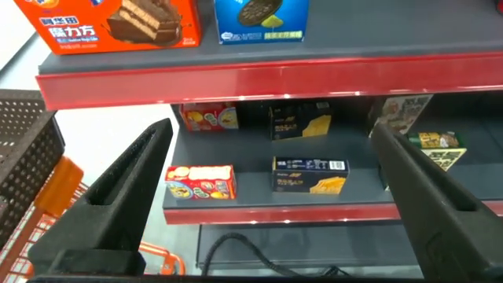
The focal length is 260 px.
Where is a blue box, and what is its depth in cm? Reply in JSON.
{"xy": [278, 27], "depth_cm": 27.7}
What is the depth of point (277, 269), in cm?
89.8
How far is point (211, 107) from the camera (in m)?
0.684
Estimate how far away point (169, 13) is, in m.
0.272
